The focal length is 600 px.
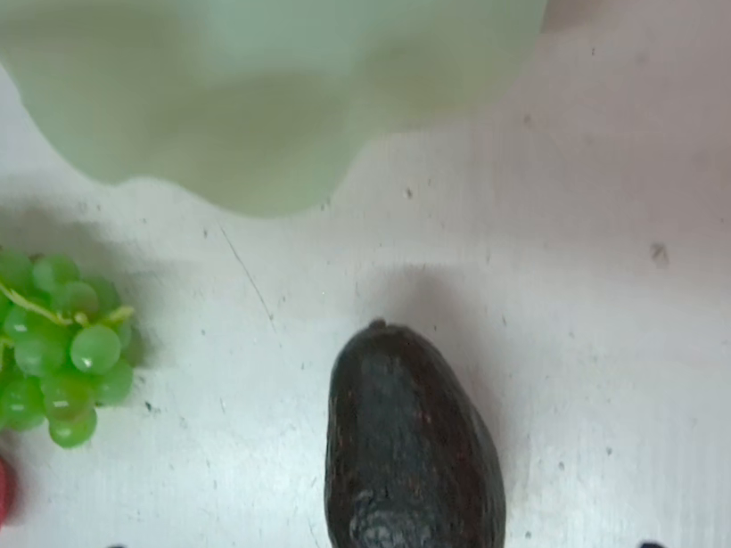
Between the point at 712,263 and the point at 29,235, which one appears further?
the point at 29,235

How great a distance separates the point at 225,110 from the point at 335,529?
0.143m

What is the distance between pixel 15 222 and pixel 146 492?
134 mm

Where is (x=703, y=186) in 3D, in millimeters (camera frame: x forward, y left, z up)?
(200, -117, 29)

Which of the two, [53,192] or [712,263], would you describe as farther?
[53,192]

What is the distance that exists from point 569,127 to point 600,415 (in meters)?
0.098

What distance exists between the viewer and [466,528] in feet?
0.590

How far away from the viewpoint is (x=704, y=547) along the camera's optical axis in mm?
209

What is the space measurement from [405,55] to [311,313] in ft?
0.335

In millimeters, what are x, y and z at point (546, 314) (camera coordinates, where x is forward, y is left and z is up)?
(220, -67, -14)

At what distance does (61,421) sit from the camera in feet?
0.783

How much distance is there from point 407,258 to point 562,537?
11.2 cm

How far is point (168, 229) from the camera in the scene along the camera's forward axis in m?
0.266

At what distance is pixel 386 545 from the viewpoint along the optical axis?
0.183 m

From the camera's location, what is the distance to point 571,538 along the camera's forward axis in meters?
0.223

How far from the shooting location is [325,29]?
235 mm

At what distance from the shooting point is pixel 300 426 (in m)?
0.253

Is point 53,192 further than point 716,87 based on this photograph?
Yes

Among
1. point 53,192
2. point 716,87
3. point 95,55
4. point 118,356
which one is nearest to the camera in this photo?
point 716,87

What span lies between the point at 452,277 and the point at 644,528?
10.7cm

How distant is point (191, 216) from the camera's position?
0.860 feet

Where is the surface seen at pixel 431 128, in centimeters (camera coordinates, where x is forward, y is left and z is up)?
(22.7, -2.5, 5.3)

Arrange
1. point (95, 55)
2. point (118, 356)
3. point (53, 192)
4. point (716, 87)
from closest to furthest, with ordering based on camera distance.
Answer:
point (716, 87)
point (95, 55)
point (118, 356)
point (53, 192)
